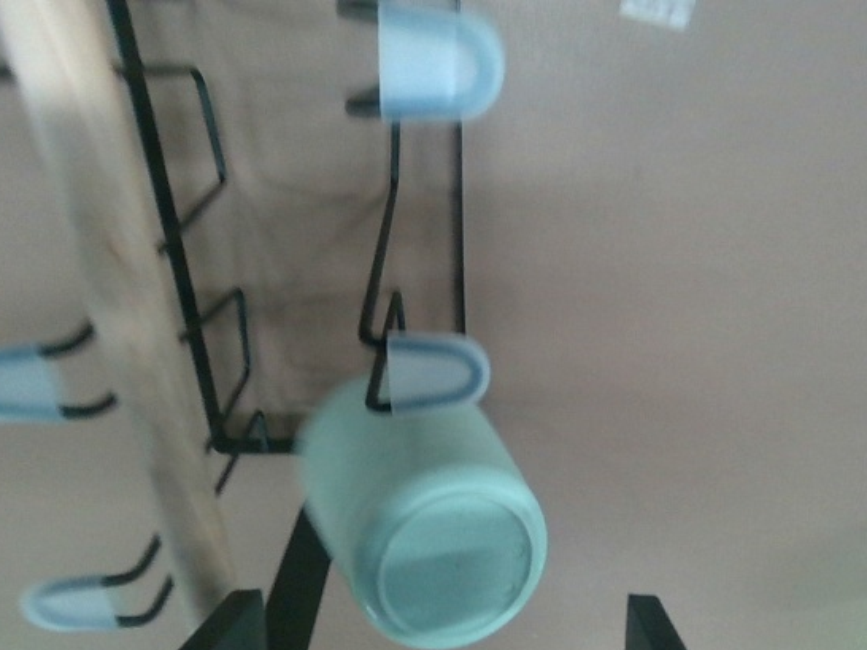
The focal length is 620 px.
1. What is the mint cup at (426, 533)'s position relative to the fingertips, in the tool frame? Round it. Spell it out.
left: one centimetre / up: one centimetre / forward: four centimetres
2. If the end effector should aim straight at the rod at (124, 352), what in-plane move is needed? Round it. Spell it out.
left: six centimetres / up: seven centimetres
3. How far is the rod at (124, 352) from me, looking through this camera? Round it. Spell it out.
twelve centimetres
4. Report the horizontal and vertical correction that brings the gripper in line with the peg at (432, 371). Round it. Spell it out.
left: zero centimetres / up: six centimetres
